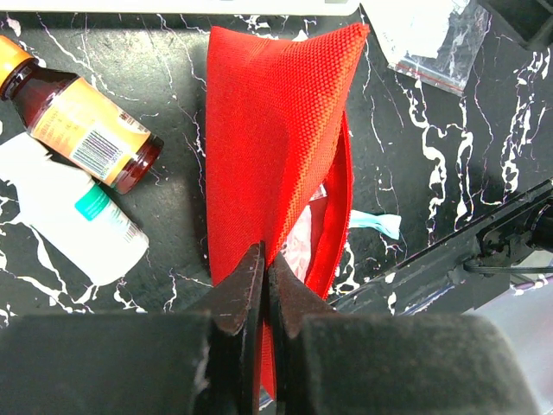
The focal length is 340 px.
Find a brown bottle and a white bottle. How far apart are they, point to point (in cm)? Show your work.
Brown bottle: at (64, 112), depth ~ 18.0 cm
White bottle: at (62, 202), depth ~ 19.5 cm
Offset in the image plane ~ 4.9 cm
Depth offset = 19.5 - 18.0 = 1.5 cm
Distance = sqrt(offset in the image plane**2 + depth offset**2) = sqrt(4.9**2 + 1.5**2) = 5.1 cm
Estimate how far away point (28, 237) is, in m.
0.23
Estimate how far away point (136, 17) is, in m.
0.21
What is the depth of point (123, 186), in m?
0.20
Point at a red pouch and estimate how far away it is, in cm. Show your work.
Location: (277, 143)
Edge pixels: (266, 260), (288, 40)
Size in pixels = sqrt((288 - 266)**2 + (260 - 40)**2) = 221 px
Real size ~ 8.5 cm
Depth = focal length * real size / size in pixels = 340 * 8.5 / 221 = 13.1 cm
